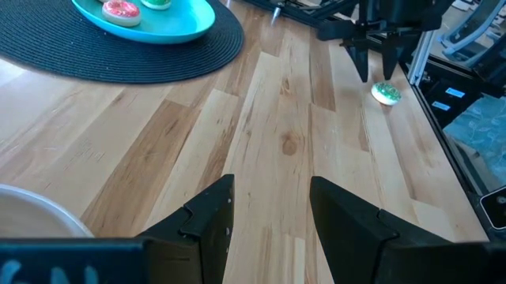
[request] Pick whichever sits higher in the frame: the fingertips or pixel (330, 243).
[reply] the fingertips
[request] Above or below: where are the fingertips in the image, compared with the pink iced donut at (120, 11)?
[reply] below
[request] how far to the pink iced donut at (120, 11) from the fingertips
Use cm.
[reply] 37.1 cm
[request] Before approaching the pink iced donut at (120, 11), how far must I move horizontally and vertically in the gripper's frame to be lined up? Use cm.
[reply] left: 19.7 cm; up: 10.9 cm
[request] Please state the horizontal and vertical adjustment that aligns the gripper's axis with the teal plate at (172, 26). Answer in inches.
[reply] left: 5.5 in; up: 3.7 in
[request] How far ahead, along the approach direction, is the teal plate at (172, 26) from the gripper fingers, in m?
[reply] 0.342 m
